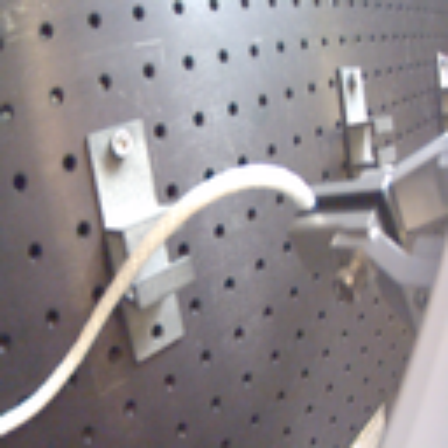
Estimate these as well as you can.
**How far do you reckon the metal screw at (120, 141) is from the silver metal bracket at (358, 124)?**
~0.183 m

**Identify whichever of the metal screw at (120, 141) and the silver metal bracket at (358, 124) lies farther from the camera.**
That would be the silver metal bracket.

